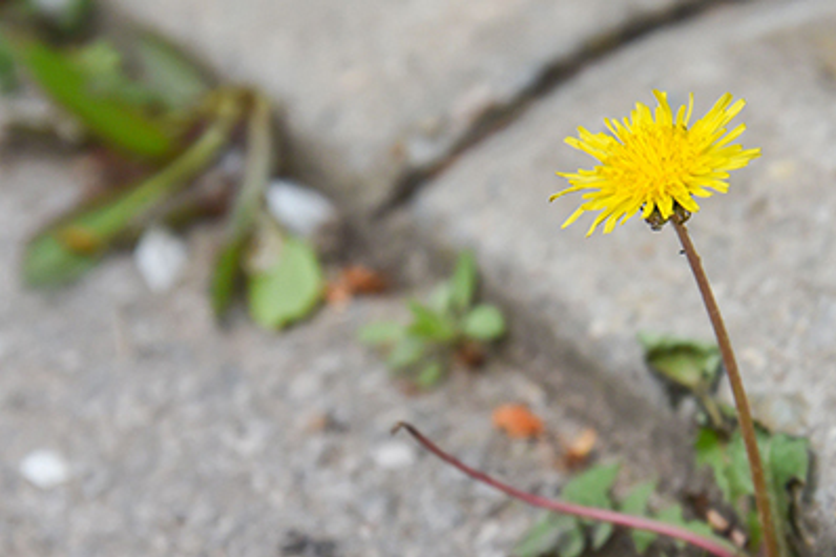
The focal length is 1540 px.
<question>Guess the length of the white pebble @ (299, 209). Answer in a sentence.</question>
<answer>The span of the white pebble @ (299, 209) along its longest direction is 19mm.</answer>
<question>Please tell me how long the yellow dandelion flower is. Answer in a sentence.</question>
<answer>The real-world length of the yellow dandelion flower comes to approximately 32mm.</answer>
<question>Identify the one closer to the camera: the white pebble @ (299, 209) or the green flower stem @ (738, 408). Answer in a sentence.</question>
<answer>Looking at the white pebble @ (299, 209) and the green flower stem @ (738, 408), the camera sits closer to the green flower stem.</answer>
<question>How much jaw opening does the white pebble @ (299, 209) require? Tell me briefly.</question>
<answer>The real width of the white pebble @ (299, 209) is roughly 12mm.</answer>
